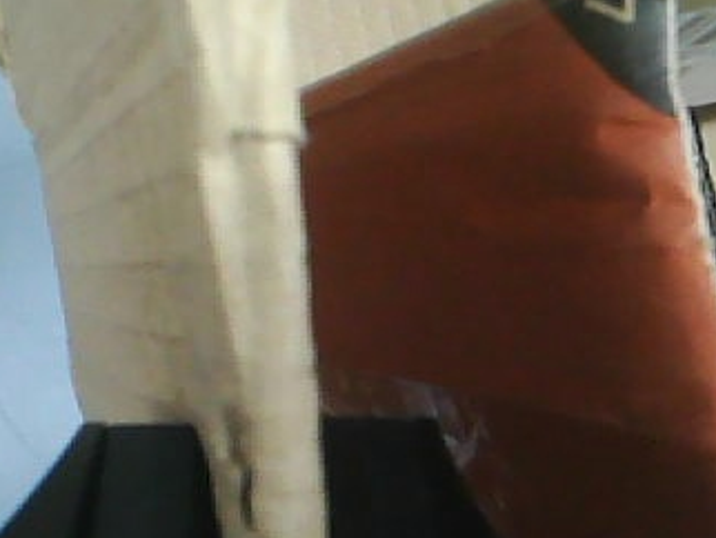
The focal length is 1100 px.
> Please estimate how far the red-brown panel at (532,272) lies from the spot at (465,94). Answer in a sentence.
The spot at (465,94) lies at a distance from the red-brown panel at (532,272) of about 2.6 cm.
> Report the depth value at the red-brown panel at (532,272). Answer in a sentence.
The red-brown panel at (532,272) sits 15.1 cm from the camera.
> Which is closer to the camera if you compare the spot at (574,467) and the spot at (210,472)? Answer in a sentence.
Checking the spot at (574,467) against the spot at (210,472), the one with less depth is the spot at (210,472).
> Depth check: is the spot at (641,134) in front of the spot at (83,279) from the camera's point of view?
yes
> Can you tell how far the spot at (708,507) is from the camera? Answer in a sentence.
The spot at (708,507) lies at roughly 13.9 cm from the camera.
